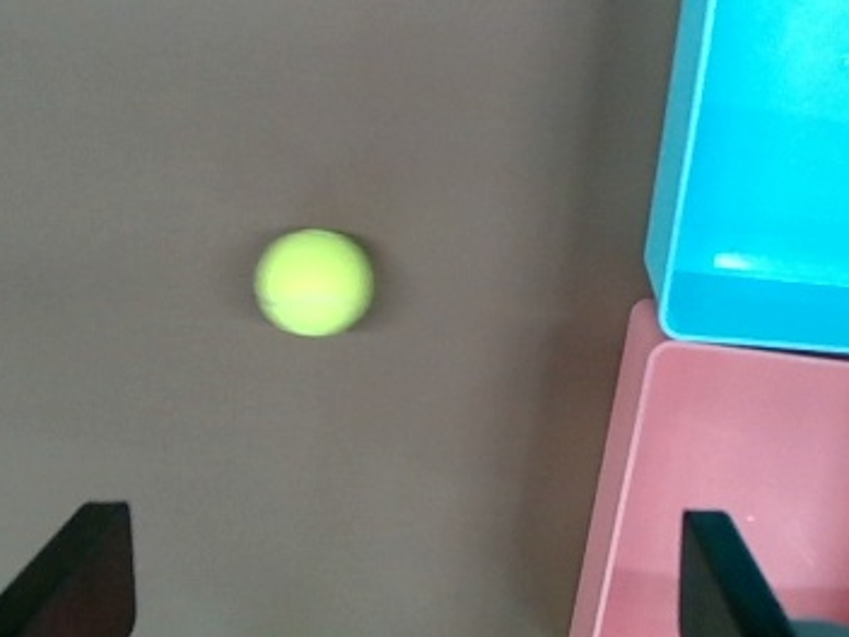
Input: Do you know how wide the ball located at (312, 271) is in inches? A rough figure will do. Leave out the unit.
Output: 3
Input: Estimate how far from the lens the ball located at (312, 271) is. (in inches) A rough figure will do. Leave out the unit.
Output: 23
